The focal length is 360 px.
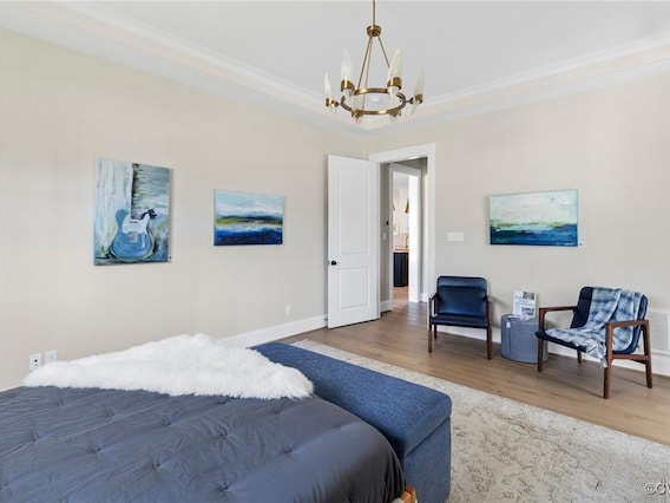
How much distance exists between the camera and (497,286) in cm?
425

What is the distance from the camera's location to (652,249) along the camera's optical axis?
128 inches

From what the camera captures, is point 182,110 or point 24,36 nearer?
point 24,36

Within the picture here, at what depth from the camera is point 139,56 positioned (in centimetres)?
304

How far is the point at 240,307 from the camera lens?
13.4ft

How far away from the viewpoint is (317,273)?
495cm

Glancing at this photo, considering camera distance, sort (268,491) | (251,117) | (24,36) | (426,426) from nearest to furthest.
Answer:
(268,491) → (426,426) → (24,36) → (251,117)

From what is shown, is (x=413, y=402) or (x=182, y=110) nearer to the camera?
(x=413, y=402)

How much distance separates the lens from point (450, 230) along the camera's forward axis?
15.3ft

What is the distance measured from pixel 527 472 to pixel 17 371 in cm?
350

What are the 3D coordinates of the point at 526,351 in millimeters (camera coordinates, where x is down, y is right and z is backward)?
(1002, 1928, -3571)

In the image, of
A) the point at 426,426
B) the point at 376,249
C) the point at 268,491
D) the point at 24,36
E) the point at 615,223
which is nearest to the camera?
the point at 268,491

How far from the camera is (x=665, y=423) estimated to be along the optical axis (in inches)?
94.0

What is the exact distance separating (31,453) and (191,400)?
0.51 metres

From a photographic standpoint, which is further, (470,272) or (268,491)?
(470,272)

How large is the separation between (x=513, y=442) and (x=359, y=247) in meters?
3.34

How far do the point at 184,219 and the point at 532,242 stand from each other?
3.71 metres

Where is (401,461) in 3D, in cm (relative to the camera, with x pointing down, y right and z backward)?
(84, 27, -144)

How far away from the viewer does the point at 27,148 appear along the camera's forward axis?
2.71 metres

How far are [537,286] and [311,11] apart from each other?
11.5ft

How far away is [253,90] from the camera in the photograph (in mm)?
3773

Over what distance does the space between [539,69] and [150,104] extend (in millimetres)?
3792

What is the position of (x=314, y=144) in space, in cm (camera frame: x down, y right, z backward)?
(-144, -28, -485)
